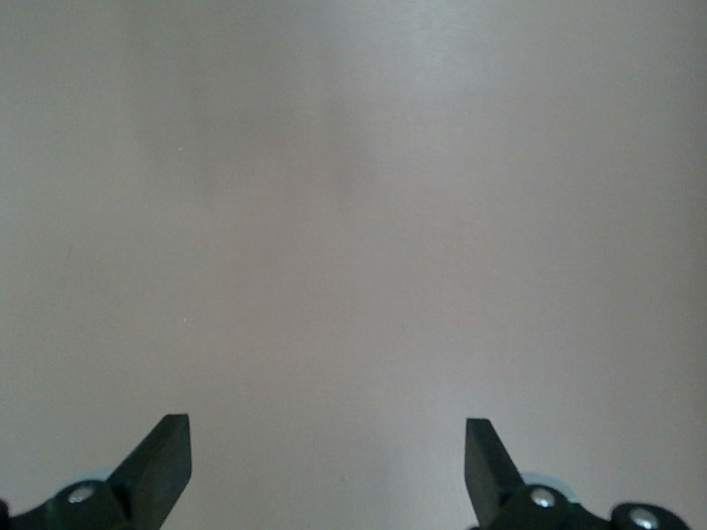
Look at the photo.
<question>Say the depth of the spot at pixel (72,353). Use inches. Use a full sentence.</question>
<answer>The distance from the camera to the spot at pixel (72,353) is 15.1 inches.</answer>
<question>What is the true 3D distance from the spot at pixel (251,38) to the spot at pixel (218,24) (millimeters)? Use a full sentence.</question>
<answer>The actual distance between the spot at pixel (251,38) and the spot at pixel (218,24) is close to 27 millimeters.</answer>
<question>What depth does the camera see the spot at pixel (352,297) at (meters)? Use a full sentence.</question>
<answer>The z-distance from the camera to the spot at pixel (352,297) is 0.368 meters.</answer>
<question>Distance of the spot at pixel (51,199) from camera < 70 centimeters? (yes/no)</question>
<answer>yes</answer>
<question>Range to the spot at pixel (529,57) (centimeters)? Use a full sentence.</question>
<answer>The spot at pixel (529,57) lies at roughly 34.6 centimeters from the camera.</answer>
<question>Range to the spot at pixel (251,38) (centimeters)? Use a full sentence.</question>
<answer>Seen from the camera, the spot at pixel (251,38) lies at a depth of 35.6 centimeters.</answer>
